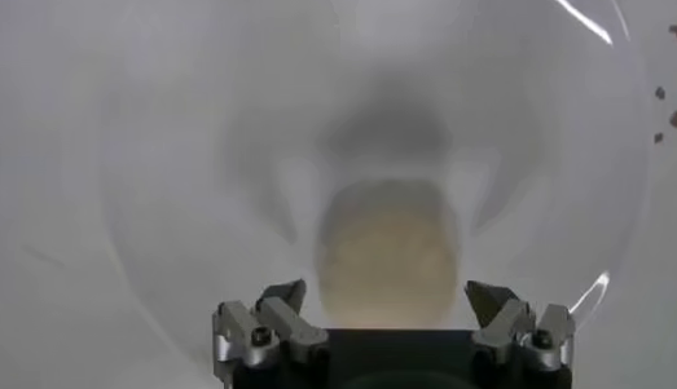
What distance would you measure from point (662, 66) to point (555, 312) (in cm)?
19.8

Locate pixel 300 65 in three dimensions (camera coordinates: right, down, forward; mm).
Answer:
(-21, -74, 247)

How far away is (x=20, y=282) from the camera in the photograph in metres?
0.255

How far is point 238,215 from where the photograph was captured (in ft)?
0.825

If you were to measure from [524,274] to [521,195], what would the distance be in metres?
0.049

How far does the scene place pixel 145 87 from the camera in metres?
0.235

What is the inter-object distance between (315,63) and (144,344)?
192 mm

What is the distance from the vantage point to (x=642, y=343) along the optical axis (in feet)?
0.890

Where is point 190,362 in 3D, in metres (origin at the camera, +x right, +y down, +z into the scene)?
(-0.087, 0.099, 0.259)

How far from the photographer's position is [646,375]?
274mm

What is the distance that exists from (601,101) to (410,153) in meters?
0.118

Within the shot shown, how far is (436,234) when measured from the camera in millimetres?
257

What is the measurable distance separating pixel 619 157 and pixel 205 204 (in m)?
0.247

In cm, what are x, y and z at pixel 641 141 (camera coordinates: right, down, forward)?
(18.8, -3.3, 25.2)

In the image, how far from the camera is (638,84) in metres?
0.253

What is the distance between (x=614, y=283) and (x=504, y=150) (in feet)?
0.364

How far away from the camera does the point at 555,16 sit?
0.241 meters

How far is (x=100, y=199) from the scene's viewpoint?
9.99 inches
